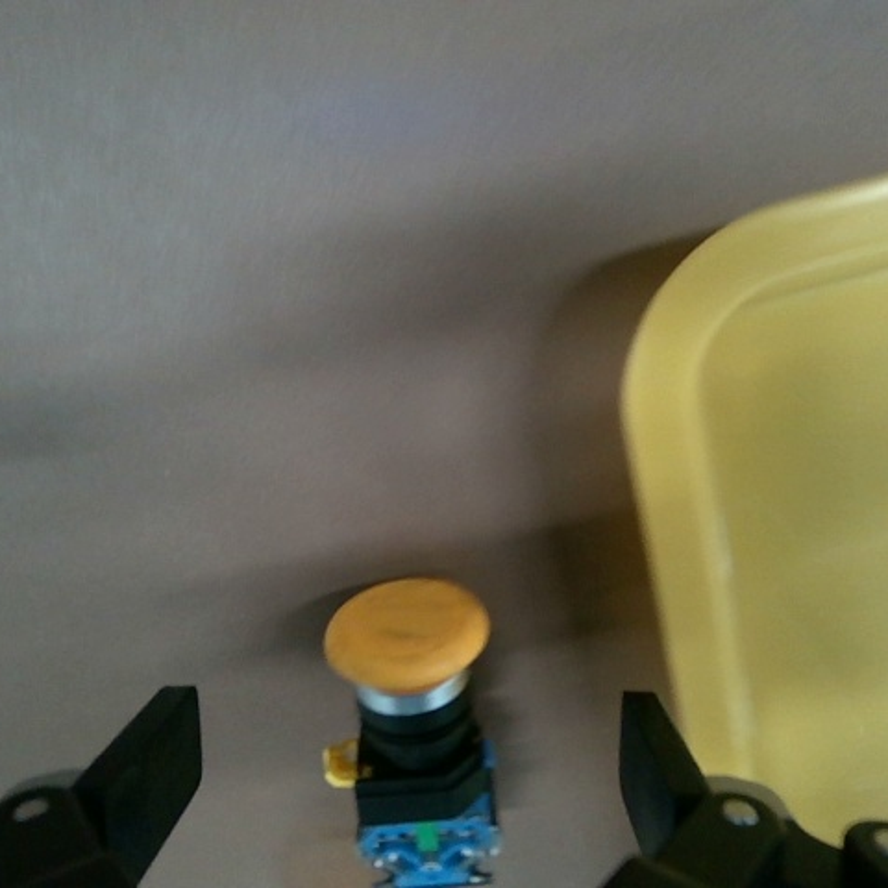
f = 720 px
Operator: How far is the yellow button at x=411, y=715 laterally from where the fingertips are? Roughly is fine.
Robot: 2 millimeters left
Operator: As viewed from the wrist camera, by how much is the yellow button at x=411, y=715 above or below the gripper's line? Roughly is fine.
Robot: 3 millimeters down
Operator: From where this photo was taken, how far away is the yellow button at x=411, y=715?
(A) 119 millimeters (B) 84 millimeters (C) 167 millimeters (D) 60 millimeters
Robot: (C)
